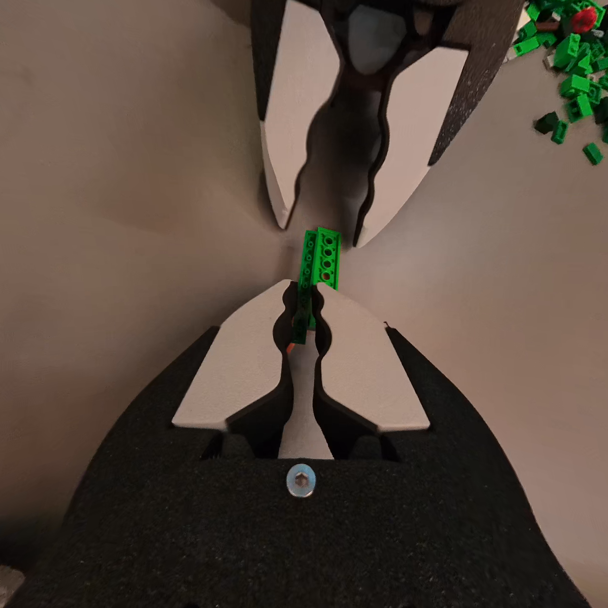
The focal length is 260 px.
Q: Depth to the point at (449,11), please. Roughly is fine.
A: 10 centimetres
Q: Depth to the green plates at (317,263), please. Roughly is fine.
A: 15 centimetres
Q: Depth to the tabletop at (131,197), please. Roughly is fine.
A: 15 centimetres
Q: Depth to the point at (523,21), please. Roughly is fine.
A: 19 centimetres
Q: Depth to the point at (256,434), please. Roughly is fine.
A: 7 centimetres
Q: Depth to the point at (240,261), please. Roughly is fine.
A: 16 centimetres
